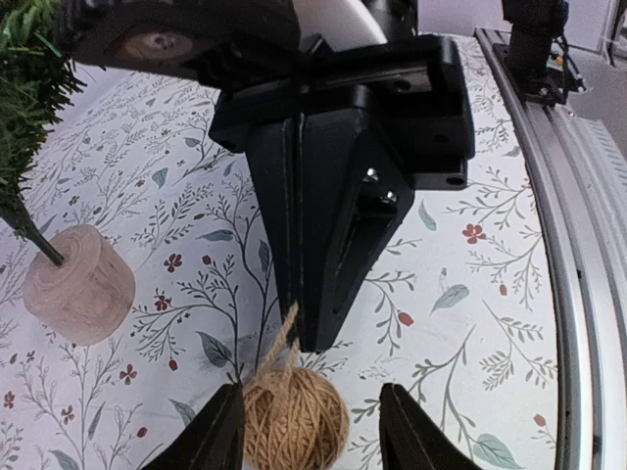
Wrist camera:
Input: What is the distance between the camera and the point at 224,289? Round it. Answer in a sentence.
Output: The point at 224,289 lies at roughly 22 cm from the camera.
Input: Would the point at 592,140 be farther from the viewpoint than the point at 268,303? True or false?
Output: True
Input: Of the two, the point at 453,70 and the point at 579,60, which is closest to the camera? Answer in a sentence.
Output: Of the point at 453,70 and the point at 579,60, the one in front from the camera's view is the point at 453,70.
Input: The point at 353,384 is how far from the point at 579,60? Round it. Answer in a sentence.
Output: Measured in 3D, the distance from the point at 579,60 to the point at 353,384 is 66 cm.
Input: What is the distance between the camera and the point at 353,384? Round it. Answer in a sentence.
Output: The estimated depth of the point at 353,384 from the camera is 17 cm.
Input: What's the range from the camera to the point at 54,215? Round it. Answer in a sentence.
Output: The point at 54,215 appears at a camera distance of 31 cm.
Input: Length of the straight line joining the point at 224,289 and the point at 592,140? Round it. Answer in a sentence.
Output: The estimated distance from the point at 592,140 to the point at 224,289 is 40 cm.
